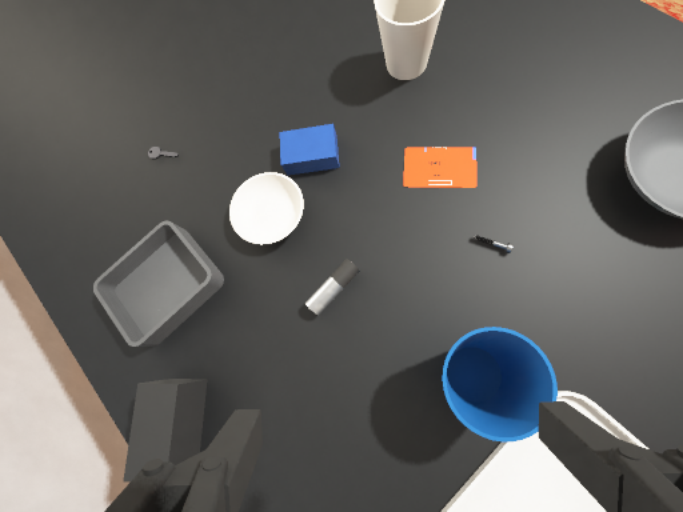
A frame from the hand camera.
**Please report the distance between the lens and the tray at column 158, row 286. Measure in mm.**
roughly 441mm

**Say the depth of the bowl at column 266, row 208. Measure in mm.**
roughly 445mm

**Determine whether the cup at column 498, row 383 is positioned at a distance of less than 700mm from the camera. Return a boolean.**
true

**Which of these two is further from the camera: the card at column 440, row 167, the block at column 166, row 423?**
the card

**how far is the surface at column 7, row 30 from the cup at column 498, row 383 in real life
Measure in mm.**
roughly 943mm

**The battery at column 332, row 287 — depth (mm)?**
roughly 390mm

**depth of the bolt at column 498, row 244
Measure in mm.**
roughly 387mm

**How far into the scene is the surface at column 388, row 310, counting from the camera (mm)?**
roughly 395mm

